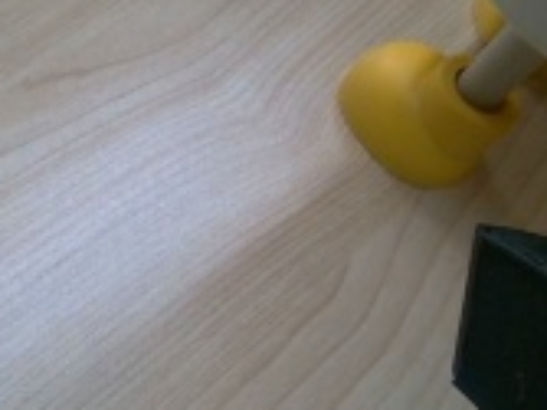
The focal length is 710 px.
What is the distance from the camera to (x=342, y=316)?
0.193 metres

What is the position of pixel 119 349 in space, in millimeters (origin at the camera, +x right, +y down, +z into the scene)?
(-37, 35, 167)

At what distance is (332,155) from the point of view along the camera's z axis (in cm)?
21.6

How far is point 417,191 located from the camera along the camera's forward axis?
220 millimetres

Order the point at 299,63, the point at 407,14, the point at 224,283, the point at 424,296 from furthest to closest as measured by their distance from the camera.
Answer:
the point at 407,14 → the point at 299,63 → the point at 424,296 → the point at 224,283

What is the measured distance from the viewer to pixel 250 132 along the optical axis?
8.24 inches

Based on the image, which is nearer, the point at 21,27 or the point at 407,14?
the point at 21,27

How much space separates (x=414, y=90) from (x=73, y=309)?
111 millimetres

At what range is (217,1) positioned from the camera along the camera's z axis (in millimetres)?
228

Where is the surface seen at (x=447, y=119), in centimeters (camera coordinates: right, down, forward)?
(4.4, -2.3, 20.4)

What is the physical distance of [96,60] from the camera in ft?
0.663

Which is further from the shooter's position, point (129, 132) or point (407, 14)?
point (407, 14)

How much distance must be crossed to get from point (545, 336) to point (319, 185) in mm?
121

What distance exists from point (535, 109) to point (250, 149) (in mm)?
102

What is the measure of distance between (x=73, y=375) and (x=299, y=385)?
56 mm

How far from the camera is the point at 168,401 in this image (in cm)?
16.6

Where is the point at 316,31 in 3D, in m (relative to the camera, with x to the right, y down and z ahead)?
(0.012, -0.056, 0.237)

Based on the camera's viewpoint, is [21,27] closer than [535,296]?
No

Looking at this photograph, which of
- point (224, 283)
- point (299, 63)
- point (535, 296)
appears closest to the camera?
point (535, 296)

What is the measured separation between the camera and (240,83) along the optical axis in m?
0.217

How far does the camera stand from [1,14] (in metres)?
0.197

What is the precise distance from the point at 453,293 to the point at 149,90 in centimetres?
10.2
